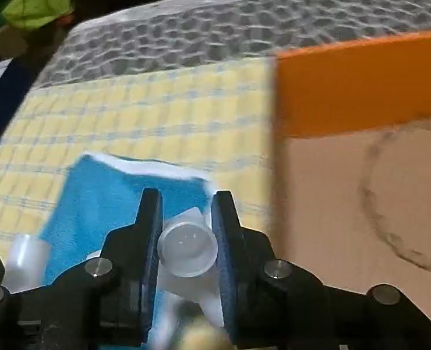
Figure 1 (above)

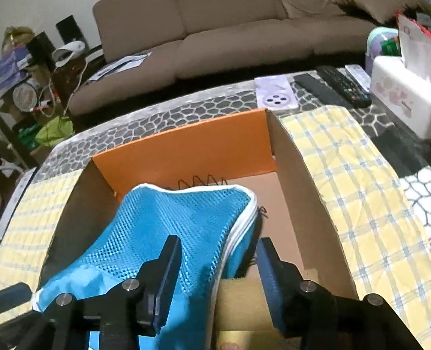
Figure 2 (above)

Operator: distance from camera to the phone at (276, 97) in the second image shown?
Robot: Its depth is about 420 mm.
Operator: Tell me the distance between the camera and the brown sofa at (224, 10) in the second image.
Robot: It's 1158 mm away.
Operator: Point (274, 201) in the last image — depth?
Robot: That's 266 mm.
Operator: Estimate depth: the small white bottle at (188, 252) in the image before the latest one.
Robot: That's 113 mm.
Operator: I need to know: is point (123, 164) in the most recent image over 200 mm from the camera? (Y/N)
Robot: Y
